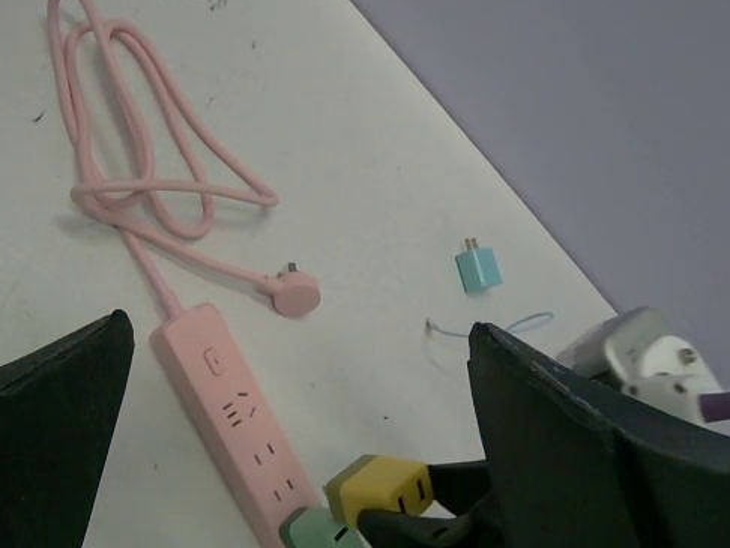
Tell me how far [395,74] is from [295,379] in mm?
391

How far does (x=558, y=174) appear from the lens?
75.3cm

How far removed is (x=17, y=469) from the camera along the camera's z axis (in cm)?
9.2

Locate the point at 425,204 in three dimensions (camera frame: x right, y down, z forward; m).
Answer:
(0.065, -0.075, 0.645)

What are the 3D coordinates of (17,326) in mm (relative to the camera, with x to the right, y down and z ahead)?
(-204, 31, 331)

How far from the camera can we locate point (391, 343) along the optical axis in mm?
547

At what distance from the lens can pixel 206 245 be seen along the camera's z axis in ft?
1.435

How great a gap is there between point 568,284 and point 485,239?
0.183 meters

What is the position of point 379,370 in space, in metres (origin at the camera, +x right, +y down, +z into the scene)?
(0.012, 0.085, 0.526)

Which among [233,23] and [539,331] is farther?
[539,331]

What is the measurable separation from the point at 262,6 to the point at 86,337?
51.2 cm

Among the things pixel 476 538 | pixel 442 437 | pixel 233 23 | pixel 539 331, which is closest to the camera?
pixel 476 538

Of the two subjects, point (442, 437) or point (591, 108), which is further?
point (591, 108)

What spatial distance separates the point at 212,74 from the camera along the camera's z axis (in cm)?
48.7

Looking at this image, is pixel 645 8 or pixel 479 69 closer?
pixel 645 8

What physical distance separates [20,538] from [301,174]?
0.453m

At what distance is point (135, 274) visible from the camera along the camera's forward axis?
15.41 inches

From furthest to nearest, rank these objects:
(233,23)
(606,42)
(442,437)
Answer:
(606,42), (442,437), (233,23)

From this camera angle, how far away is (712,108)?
0.632 meters

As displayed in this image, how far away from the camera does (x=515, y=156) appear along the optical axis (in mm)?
753

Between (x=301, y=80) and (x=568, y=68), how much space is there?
295 mm

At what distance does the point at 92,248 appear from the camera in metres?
0.375
